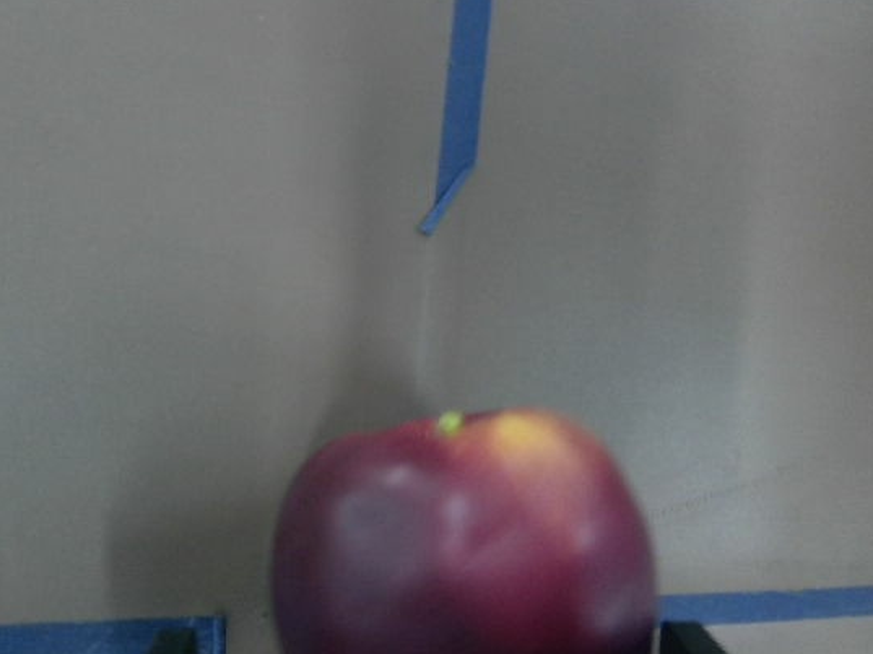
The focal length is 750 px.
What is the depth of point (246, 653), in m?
0.18
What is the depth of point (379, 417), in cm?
18.6
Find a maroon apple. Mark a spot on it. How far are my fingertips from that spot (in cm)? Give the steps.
Where the fingertips would meet: at (423, 641), depth ~ 16.0 cm
Maroon apple: at (467, 586), depth ~ 15.4 cm
Forward = object depth - fingertip depth = 15.4 - 16.0 = -0.6 cm
Right of the fingertips ~ 0.8 cm
Down from the fingertips ~ -1.3 cm
Straight-line distance = sqrt(forward**2 + right**2 + down**2) = sqrt((-0.6)**2 + 0.8**2 + (-1.3)**2) = 1.6 cm
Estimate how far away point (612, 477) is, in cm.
17.9
